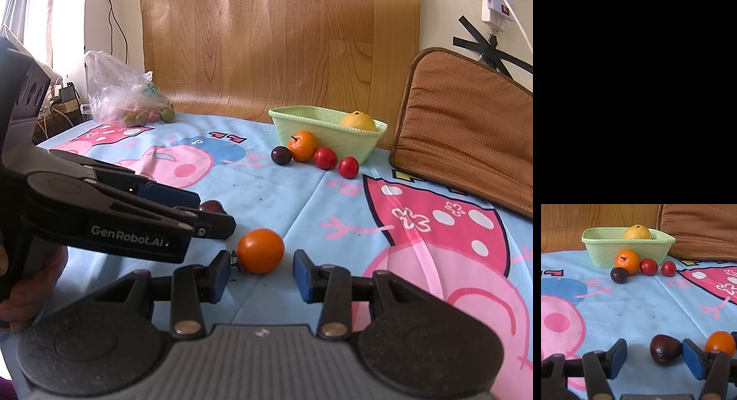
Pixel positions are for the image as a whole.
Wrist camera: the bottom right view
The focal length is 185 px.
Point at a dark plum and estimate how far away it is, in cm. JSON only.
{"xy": [665, 349], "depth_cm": 14.5}
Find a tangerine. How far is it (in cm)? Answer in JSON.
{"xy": [627, 261], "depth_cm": 27.7}
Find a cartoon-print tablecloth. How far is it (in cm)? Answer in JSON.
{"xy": [627, 308], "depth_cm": 21.7}
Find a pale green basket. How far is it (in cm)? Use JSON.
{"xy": [627, 246], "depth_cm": 28.9}
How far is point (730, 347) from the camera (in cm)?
15.4
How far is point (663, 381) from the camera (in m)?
0.141
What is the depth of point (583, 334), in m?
0.172
